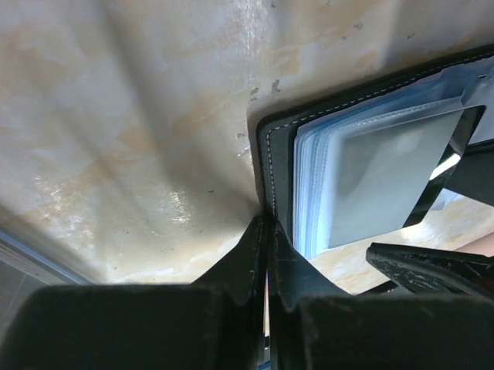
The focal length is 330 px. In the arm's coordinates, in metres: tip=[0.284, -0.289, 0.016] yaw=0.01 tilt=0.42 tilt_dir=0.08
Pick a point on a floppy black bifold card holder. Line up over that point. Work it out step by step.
Floppy black bifold card holder: pixel (279, 125)
Going straight down, the gripper lands at: (262, 222)
Error right in the image ≈ 0.005 m
Error up in the image ≈ 0.057 m
Image right, in the arm's axes = (cos(yaw), sin(yaw)) = (cos(0.01), sin(0.01)) = (1.000, 0.010)
Image up, in the arm's axes = (-sin(yaw), cos(yaw)) = (-0.010, 1.000)
Move = error right × image right + error up × image up = 0.005 × (1.000, 0.010) + 0.057 × (-0.010, 1.000) = (0.004, 0.057) m
New position = tip + move = (0.284, -0.289) + (0.004, 0.057) = (0.288, -0.232) m
Distance to move = √(0.004² + 0.057²) = 0.057 m
Lined up to begin with (within 0.02 m)? 0.057 ≥ 0.02, so no
